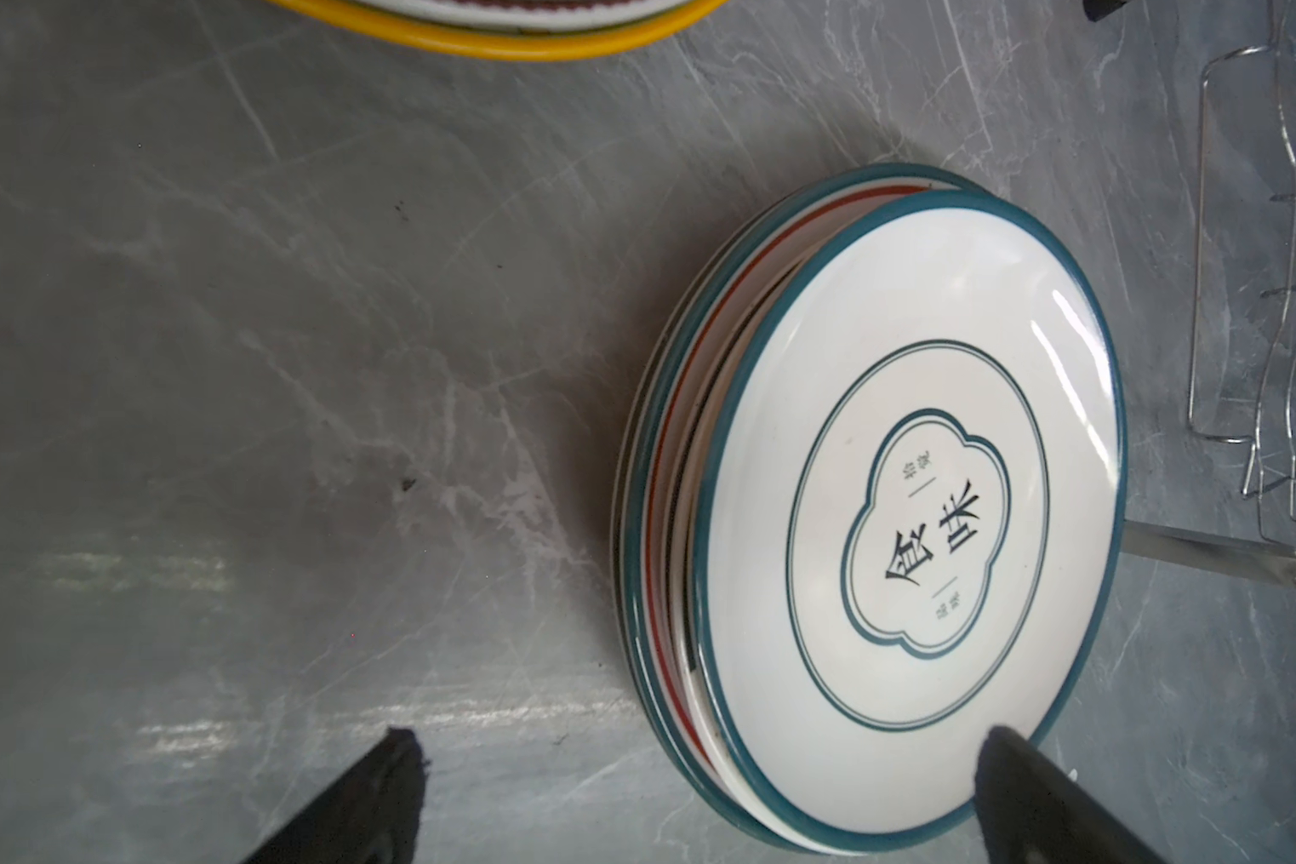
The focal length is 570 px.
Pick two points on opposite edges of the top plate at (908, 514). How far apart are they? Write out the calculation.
Real size ≈ 17.6 cm
Edge pixels: (860, 850), (956, 192)
Apparent size = √((956 - 860)² + (850 - 192)²) = 665 px
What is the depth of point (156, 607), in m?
0.12
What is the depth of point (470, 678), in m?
0.15
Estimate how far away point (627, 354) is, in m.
0.16
